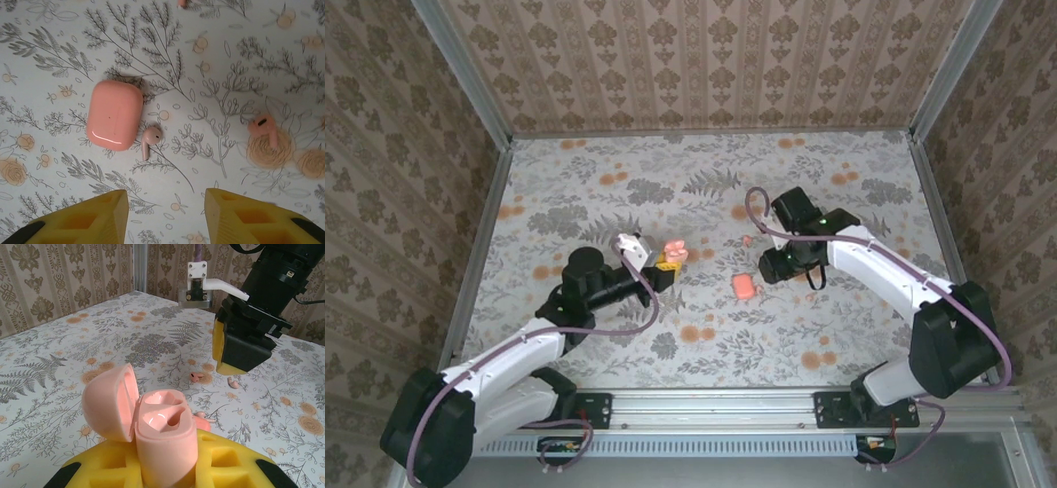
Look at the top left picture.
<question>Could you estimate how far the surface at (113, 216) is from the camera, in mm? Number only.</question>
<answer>70</answer>
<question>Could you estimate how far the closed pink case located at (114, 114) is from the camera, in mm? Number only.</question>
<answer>163</answer>
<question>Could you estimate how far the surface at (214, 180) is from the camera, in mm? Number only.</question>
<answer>183</answer>
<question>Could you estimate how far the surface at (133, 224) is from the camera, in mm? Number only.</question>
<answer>200</answer>
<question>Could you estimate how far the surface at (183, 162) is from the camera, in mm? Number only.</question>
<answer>184</answer>
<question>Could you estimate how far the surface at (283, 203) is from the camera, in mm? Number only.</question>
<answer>178</answer>
